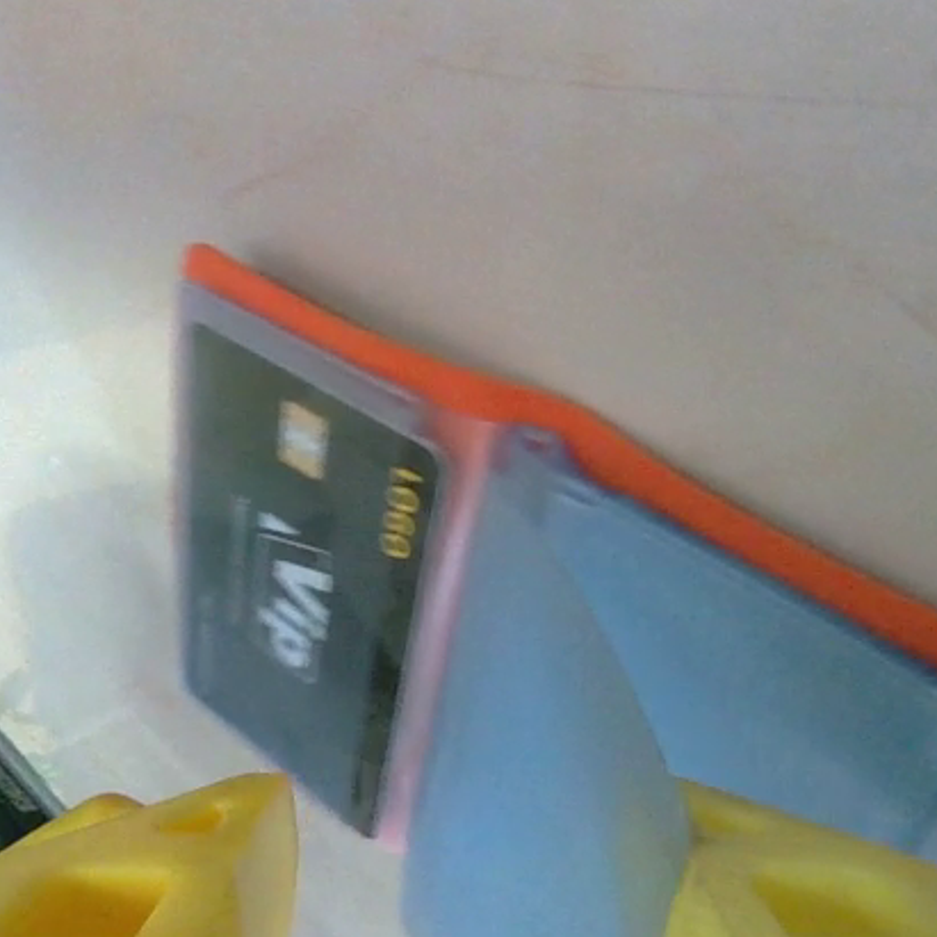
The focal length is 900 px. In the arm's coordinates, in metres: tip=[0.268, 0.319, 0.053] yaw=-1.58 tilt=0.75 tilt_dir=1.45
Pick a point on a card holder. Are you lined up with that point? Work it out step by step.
Card holder: at (794, 655)
Where the gripper would land if lowered vertically: (620, 692)
Offset right in the image ≈ 0.020 m
Offset up in the image ≈ 0.012 m
Image right, in the arm's axes = (cos(yaw), sin(yaw)) = (cos(-1.58), sin(-1.58)) = (-0.009, -1.000)
Image up, in the arm's axes = (-sin(yaw), cos(yaw)) = (1.000, -0.009)
Move = offset right · image right + offset up · image up = 0.020 · (-0.009, -1.000) + 0.012 · (1.000, -0.009) = (0.012, -0.020) m
Goal = tip + move = (0.268, 0.319) + (0.012, -0.020) = (0.280, 0.299) m
Length of the move = √(0.012² + (-0.020)²) = 0.023 m
Lined up (within 0.02 m)? 0.023 ≥ 0.02, so no
